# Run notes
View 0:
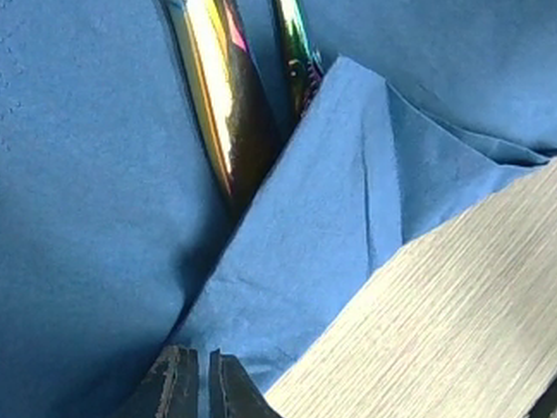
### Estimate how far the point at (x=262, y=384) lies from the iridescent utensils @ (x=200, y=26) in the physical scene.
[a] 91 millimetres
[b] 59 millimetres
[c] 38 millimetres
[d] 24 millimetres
a

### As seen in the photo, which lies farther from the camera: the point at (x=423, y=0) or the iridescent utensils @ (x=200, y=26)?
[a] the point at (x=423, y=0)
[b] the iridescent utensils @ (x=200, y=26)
a

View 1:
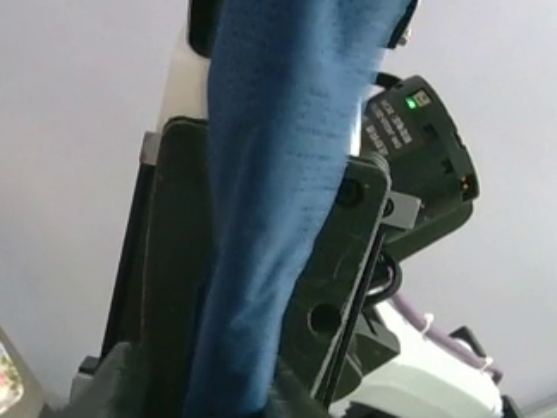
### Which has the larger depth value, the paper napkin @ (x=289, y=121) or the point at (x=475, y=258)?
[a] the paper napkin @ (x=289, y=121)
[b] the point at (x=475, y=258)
b

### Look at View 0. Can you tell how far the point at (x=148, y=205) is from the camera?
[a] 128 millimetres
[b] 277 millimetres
a

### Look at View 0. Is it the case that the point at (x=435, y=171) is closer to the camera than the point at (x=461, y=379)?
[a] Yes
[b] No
a

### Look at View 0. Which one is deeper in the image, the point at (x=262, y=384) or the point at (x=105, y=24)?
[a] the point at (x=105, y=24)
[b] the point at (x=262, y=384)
b

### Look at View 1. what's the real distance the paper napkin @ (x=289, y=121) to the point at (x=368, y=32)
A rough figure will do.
17 millimetres

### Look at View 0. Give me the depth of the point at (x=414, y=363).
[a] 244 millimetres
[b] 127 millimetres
a

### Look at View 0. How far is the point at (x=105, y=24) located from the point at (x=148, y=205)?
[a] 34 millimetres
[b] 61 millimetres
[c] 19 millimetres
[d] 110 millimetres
a

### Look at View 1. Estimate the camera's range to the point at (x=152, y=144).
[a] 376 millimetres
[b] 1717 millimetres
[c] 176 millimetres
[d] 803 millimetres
c

